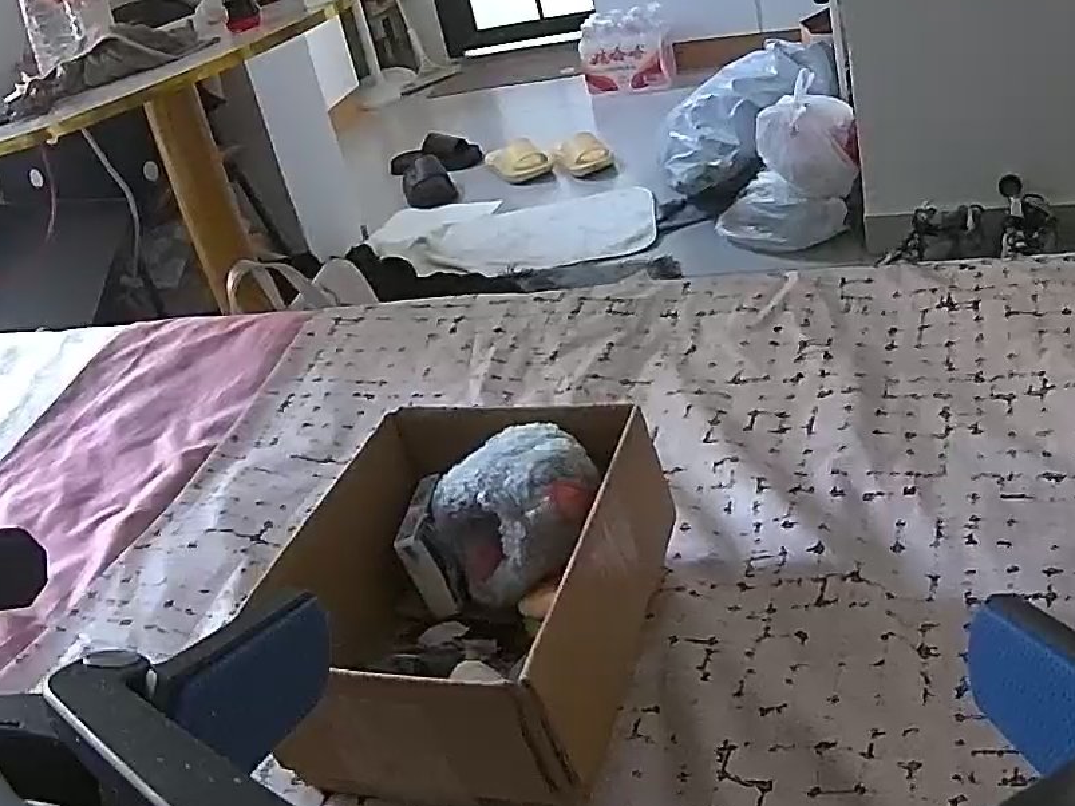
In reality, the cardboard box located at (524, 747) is 188 mm wide.
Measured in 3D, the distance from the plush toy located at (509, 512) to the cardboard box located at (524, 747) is 137 mm.
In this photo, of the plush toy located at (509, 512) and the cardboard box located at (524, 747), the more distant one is the plush toy.
